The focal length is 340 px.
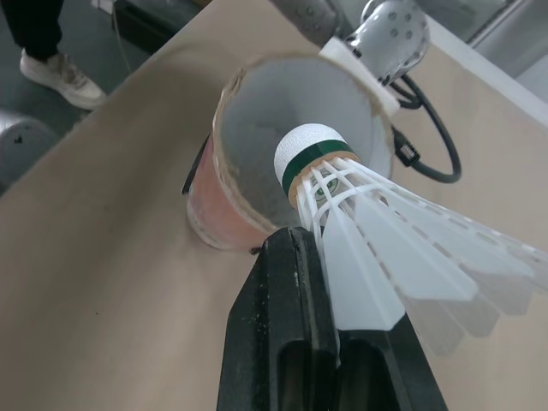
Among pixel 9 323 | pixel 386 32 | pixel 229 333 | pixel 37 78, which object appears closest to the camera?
pixel 229 333

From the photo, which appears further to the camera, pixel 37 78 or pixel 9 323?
pixel 37 78

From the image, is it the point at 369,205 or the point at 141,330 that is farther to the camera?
the point at 141,330

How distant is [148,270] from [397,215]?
0.176 meters

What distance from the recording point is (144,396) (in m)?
0.177

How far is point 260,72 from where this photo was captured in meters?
0.122

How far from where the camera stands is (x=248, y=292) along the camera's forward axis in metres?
0.068

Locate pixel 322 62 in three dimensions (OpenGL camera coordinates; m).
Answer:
(0.018, 0.056, -0.127)

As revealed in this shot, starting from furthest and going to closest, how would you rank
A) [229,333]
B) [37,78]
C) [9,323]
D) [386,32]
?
[37,78] > [386,32] > [9,323] > [229,333]

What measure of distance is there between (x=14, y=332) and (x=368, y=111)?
0.656 ft

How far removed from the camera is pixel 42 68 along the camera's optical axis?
3.313 ft

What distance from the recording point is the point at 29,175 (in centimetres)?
20.6

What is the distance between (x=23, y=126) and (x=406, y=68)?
369 mm

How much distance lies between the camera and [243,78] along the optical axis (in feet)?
0.394

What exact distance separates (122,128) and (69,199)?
6.8 centimetres

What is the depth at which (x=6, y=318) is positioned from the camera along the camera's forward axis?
168mm

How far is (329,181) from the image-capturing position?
8.7 cm

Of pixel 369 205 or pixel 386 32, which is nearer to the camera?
pixel 369 205

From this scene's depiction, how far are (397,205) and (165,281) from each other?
172 mm

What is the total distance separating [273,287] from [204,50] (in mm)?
322

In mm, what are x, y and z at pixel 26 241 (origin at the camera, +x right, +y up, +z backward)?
(-143, -19, -188)

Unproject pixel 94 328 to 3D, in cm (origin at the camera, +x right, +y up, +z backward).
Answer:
(-10.0, -6.6, -18.2)

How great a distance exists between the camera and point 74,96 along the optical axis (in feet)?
3.449
